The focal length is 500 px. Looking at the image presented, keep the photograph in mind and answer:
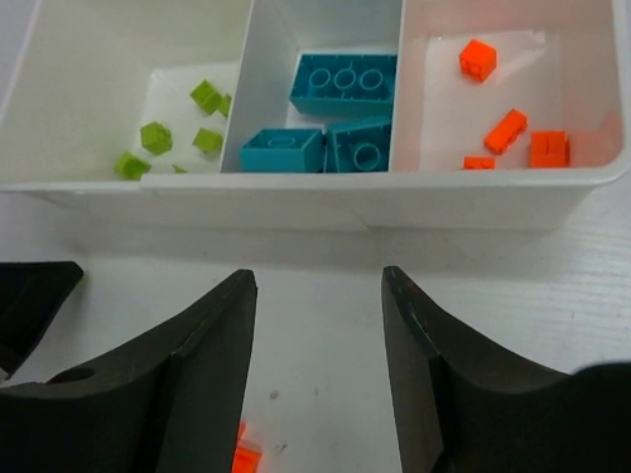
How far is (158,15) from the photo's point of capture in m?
0.318

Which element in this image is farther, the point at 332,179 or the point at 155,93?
the point at 155,93

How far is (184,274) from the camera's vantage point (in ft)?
1.047

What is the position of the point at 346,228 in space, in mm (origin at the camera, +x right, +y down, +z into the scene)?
(17, -4, 278)

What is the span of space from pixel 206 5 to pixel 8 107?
0.420 feet

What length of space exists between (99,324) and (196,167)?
12.1 cm

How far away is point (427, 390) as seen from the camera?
0.080m

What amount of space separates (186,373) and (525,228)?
20.9 cm

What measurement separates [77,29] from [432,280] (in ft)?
0.889

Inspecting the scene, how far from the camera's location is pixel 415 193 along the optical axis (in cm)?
18.9

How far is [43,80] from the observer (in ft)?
0.984

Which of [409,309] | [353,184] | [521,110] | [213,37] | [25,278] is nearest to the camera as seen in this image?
[409,309]

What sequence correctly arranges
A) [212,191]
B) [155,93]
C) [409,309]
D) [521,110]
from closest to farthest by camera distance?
[409,309] < [212,191] < [521,110] < [155,93]

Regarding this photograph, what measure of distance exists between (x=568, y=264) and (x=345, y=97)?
0.149 meters

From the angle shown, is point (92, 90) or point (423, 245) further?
point (92, 90)

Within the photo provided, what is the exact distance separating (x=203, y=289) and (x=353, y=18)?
0.188 m

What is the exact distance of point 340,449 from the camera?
25.8 centimetres

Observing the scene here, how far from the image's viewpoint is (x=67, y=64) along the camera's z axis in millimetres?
314

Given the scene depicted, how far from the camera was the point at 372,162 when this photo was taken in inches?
9.41

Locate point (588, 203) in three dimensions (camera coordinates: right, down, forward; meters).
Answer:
(0.138, -0.016, 0.244)

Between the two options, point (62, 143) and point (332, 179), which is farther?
point (62, 143)

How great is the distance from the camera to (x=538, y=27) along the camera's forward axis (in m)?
0.271

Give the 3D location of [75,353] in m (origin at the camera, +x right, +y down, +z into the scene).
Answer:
(-0.157, 0.076, 0.334)
